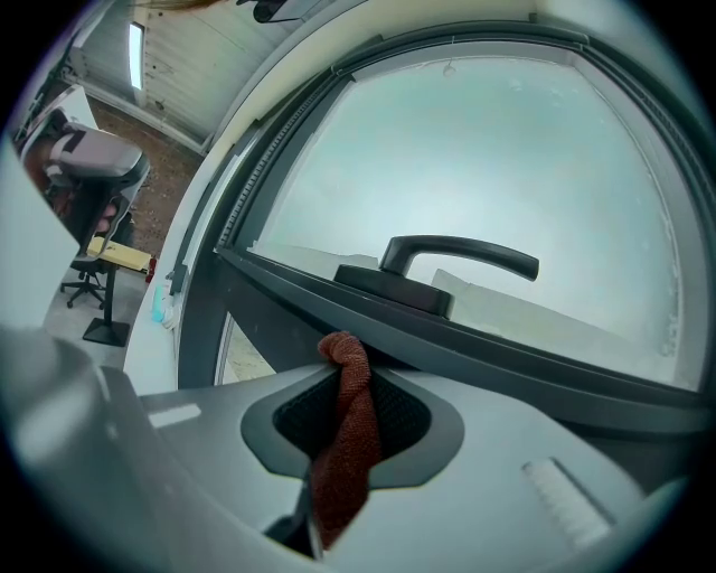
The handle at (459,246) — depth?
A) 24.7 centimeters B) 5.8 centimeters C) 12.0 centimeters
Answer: C) 12.0 centimeters
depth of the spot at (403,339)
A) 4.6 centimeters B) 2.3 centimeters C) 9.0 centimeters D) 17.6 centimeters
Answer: C) 9.0 centimeters
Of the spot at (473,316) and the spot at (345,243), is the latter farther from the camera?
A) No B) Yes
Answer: B) Yes
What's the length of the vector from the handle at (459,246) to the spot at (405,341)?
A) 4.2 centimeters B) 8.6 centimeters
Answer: B) 8.6 centimeters
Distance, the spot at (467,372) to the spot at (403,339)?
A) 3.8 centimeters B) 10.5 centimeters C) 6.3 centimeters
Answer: A) 3.8 centimeters
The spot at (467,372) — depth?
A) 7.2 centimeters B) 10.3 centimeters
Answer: A) 7.2 centimeters
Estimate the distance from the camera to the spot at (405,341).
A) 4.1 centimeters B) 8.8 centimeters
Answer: B) 8.8 centimeters
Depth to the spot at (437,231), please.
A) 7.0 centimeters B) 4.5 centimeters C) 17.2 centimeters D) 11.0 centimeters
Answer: C) 17.2 centimeters
